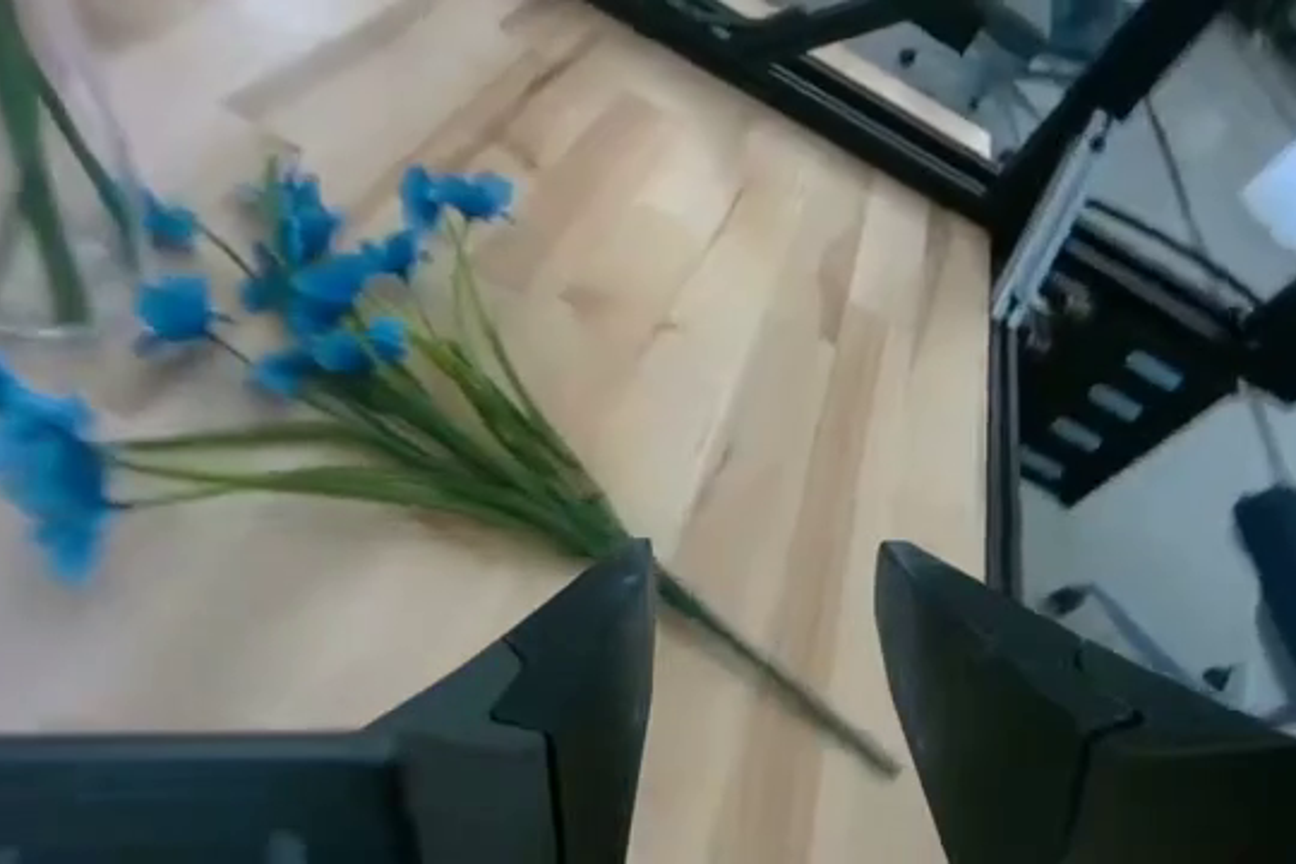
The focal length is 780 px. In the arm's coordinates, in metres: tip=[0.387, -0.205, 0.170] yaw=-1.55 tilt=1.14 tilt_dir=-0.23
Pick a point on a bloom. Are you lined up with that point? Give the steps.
Bloom: pixel (176, 313)
Where the gripper would land, going straight down: (472, 839)
Offset right in the picture ≈ -0.127 m
Offset up in the picture ≈ 0.135 m
Picture right, in the arm's axes = (cos(yaw), sin(yaw)) = (cos(-1.55), sin(-1.55)) = (0.021, -1.000)
Picture up, in the arm's axes = (-sin(yaw), cos(yaw)) = (1.000, 0.021)
Move = offset right · picture right + offset up · picture up = -0.127 · (0.021, -1.000) + 0.135 · (1.000, 0.021) = (0.132, 0.130) m
Target = tip + move = (0.387, -0.205) + (0.132, 0.130) = (0.519, -0.075) m
Distance to move = √(0.132² + 0.130²) = 0.185 m
Lined up (within 0.02 m)? 0.185 ≥ 0.02, so no
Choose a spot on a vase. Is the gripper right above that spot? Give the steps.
Vase: pixel (27, 224)
Where the gripper would land, going straight down: (472, 839)
Offset right in the picture ≈ -0.169 m
Offset up in the picture ≈ 0.140 m
Picture right, in the arm's axes = (cos(yaw), sin(yaw)) = (cos(-1.55), sin(-1.55)) = (0.021, -1.000)
Picture up, in the arm's axes = (-sin(yaw), cos(yaw)) = (1.000, 0.021)
Move = offset right · picture right + offset up · picture up = -0.169 · (0.021, -1.000) + 0.140 · (1.000, 0.021) = (0.136, 0.172) m
Target = tip + move = (0.387, -0.205) + (0.136, 0.172) = (0.523, -0.033) m
Distance to move = √(0.136² + 0.172²) = 0.219 m
Lined up (within 0.02 m)? 0.219 ≥ 0.02, so no
